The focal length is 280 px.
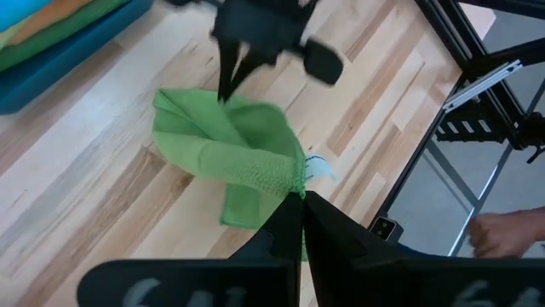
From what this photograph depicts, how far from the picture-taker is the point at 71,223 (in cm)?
34.5

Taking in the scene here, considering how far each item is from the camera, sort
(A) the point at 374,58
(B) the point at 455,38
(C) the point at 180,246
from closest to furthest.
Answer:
1. (C) the point at 180,246
2. (A) the point at 374,58
3. (B) the point at 455,38

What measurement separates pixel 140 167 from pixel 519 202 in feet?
9.647

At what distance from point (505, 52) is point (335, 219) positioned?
691 mm

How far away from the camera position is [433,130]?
0.602 m

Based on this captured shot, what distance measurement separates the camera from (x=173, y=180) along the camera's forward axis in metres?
0.393

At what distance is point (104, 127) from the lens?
1.172 ft

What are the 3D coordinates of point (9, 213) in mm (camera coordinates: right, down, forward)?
(-312, 67, 321)

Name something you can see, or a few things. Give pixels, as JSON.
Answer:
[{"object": "green towel", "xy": [230, 153]}]

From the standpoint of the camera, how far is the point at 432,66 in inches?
23.43

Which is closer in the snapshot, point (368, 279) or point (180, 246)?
point (368, 279)

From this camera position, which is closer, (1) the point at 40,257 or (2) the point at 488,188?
(1) the point at 40,257

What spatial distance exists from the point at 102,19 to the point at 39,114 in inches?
5.56

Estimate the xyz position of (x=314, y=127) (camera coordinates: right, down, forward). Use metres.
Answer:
(0.069, -0.050, 0.482)

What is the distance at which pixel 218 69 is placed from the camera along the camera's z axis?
1.356 feet

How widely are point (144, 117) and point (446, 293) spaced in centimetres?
40.1

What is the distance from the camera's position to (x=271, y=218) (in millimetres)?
80

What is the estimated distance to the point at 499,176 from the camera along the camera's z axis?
2157 mm
